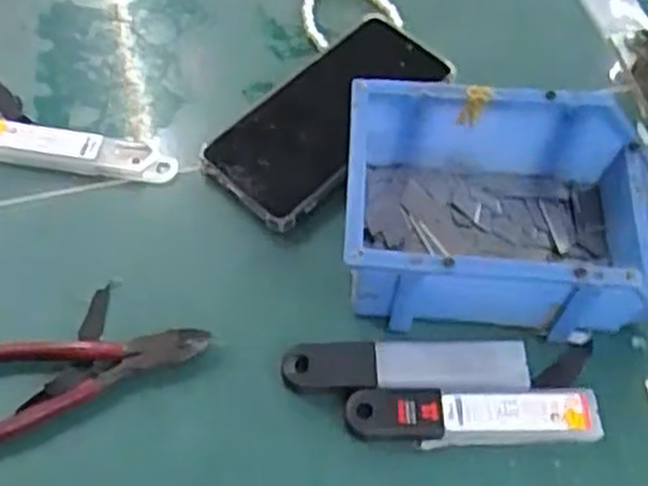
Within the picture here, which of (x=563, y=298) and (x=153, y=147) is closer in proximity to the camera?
(x=563, y=298)

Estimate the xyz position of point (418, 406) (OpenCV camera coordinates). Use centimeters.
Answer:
(4.9, 8.4, 43.3)

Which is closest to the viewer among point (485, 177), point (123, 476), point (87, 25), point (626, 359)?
point (123, 476)

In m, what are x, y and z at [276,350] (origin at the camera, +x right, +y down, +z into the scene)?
(-0.026, 0.058, 0.451)

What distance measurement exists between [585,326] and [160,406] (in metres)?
0.234

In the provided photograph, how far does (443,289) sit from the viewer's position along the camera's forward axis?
428 mm

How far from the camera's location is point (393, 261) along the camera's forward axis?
1.326 feet

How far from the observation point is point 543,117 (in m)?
0.469

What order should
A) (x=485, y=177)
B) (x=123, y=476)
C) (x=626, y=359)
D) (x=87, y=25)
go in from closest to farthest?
1. (x=123, y=476)
2. (x=626, y=359)
3. (x=485, y=177)
4. (x=87, y=25)

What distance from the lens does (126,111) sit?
540mm

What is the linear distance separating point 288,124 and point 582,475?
26.6 cm

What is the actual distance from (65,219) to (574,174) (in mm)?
311

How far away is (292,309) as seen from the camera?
0.465m

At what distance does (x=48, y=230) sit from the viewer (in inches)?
19.75

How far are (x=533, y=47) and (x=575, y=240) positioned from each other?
0.757ft

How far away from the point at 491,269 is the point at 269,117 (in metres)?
0.192

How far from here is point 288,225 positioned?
495mm

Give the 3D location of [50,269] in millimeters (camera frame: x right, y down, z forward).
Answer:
(-162, 16, 489)

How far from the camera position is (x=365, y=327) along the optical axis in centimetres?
46.3

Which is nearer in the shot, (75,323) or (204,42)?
(75,323)

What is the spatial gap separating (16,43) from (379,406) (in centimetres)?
36.1

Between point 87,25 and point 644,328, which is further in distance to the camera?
point 87,25

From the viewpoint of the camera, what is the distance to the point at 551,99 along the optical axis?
1.501 feet
